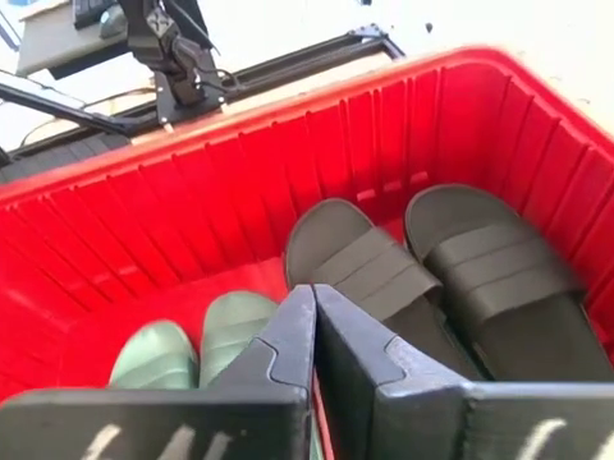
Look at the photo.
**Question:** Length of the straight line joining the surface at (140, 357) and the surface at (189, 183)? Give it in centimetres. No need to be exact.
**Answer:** Just about 19 cm.

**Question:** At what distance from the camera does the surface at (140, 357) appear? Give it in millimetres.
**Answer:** About 417 mm.

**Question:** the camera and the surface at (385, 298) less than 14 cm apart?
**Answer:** nope

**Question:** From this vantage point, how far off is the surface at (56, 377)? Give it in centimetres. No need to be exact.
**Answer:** About 44 cm.

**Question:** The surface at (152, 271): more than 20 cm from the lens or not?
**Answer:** yep

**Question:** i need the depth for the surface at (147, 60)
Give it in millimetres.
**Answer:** It's about 643 mm away.

